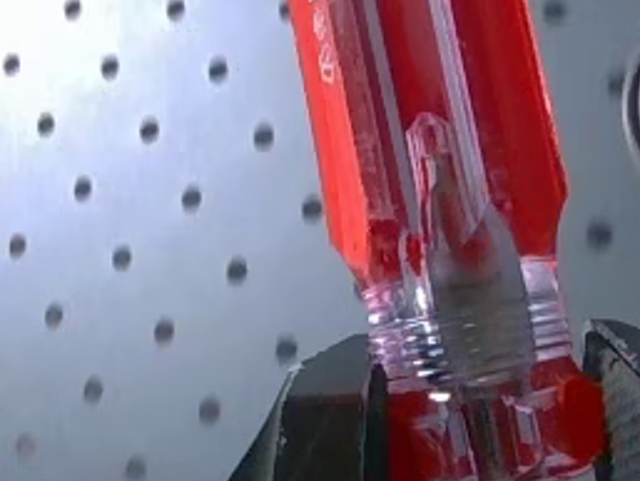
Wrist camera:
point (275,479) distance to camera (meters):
0.074
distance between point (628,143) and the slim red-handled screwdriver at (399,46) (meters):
0.137
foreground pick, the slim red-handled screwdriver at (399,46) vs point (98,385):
slim red-handled screwdriver at (399,46)
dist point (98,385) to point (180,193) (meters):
0.061
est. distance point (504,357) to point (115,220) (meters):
0.216
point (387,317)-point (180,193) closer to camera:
point (387,317)
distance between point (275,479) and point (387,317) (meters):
0.029
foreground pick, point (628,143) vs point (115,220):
point (628,143)
